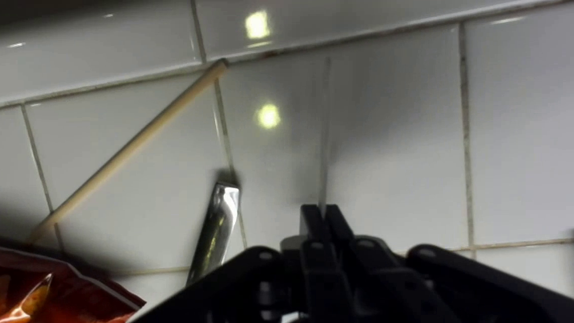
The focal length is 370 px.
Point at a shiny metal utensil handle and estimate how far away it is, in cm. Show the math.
Position in the image: (221, 217)
Edge pixels: (201, 232), (228, 240)
Size in pixels = sqrt((228 - 201)^2 + (240 - 232)^2) = 28 px
Physical size: about 1.5 cm
Distance from the camera = focal length * physical size / size in pixels = 370 * 1.5 / 28 = 19.8 cm
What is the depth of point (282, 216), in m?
0.191
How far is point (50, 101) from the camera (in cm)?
20.2
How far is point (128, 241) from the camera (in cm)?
21.2
